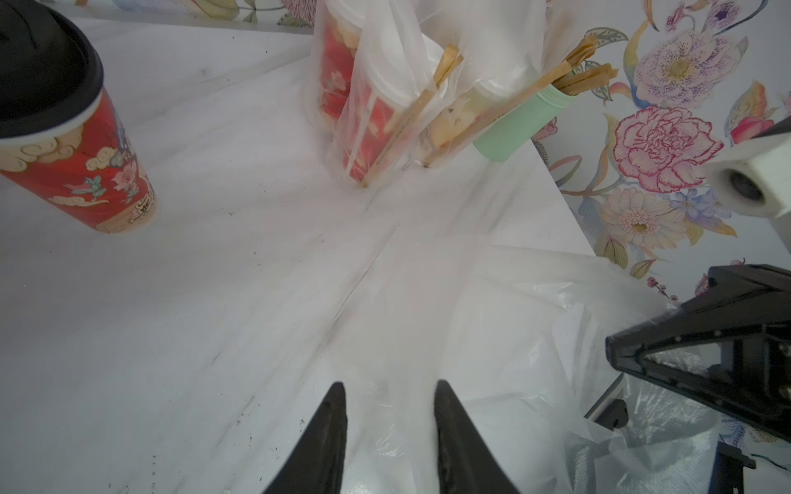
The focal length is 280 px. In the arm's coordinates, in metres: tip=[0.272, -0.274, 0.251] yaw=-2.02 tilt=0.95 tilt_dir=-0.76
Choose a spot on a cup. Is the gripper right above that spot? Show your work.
Cup: at (86, 170)
Going straight down, the gripper lands at: (305, 381)
Gap right in the image ≈ -0.175 m
Gap up in the image ≈ 0.128 m
Image right, in the arm's axes = (cos(yaw), sin(yaw)) = (cos(-2.02), sin(-2.02)) = (-0.434, -0.901)
Image up, in the arm's axes = (-sin(yaw), cos(yaw)) = (0.901, -0.434)
Move = gap right × image right + gap up × image up = -0.175 × (-0.434, -0.901) + 0.128 × (0.901, -0.434) = (0.191, 0.102) m
Goal = tip + move = (0.272, -0.274) + (0.191, 0.102) = (0.463, -0.172) m
Distance to move = √(0.191² + 0.102²) = 0.217 m
Lined up (within 0.02 m)? 0.217 ≥ 0.02, so no
